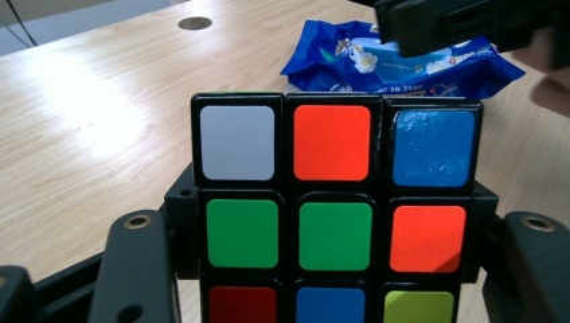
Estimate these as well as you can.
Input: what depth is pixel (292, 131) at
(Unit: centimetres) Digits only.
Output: 7.0
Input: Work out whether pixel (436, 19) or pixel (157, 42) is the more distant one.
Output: pixel (157, 42)
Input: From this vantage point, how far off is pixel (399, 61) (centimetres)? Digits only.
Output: 28.4
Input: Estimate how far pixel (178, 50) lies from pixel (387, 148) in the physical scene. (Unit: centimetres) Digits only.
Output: 37.1
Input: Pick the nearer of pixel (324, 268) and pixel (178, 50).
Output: pixel (324, 268)
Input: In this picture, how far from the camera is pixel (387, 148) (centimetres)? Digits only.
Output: 6.9
